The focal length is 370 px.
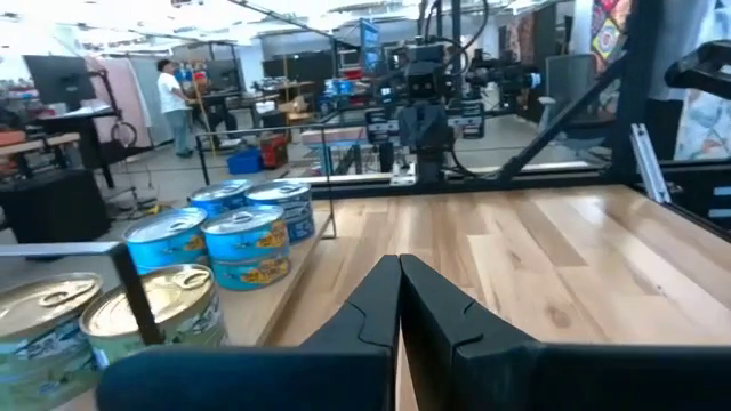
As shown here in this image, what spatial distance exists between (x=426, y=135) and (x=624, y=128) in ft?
1.36

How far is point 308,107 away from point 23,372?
12.076 feet

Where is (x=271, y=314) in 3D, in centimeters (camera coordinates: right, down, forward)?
(-8.9, 9.7, 34.1)

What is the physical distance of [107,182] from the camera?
12.324ft

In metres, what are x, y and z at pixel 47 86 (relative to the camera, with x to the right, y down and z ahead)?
(-3.000, -1.152, 3.426)

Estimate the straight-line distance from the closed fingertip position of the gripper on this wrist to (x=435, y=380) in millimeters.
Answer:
42

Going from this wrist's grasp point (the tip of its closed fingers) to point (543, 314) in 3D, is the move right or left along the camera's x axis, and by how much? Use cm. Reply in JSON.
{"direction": "right", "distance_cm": 16.6}

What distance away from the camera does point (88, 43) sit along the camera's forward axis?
12.101 feet

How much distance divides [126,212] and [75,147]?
84.8 cm

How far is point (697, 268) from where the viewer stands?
41.6 centimetres

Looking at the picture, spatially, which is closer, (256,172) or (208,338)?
(208,338)

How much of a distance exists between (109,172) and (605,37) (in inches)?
201.68

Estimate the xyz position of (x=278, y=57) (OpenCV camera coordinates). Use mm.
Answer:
(-893, -1507, 3664)

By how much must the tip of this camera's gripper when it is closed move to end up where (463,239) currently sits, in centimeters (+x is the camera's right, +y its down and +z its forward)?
(13.1, 2.5, 43.9)

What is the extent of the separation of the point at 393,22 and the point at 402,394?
3.50 metres

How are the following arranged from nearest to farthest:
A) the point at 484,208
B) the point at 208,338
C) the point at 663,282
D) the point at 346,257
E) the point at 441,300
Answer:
1. the point at 441,300
2. the point at 208,338
3. the point at 663,282
4. the point at 346,257
5. the point at 484,208

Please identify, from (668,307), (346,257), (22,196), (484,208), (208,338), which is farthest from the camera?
(22,196)

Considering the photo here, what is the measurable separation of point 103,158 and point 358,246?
415.6cm

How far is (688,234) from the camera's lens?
49.3 centimetres

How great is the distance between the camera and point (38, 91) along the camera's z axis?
3.37 meters

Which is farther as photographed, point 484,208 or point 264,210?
point 484,208

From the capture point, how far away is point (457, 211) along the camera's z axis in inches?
25.77

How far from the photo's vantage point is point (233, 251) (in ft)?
1.19

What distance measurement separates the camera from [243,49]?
3.67 meters

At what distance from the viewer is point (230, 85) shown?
380.4 centimetres

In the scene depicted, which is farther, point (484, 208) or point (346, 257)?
point (484, 208)

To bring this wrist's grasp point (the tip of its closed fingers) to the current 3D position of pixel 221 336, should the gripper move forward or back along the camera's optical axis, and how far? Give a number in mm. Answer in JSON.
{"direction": "forward", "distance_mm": 164}
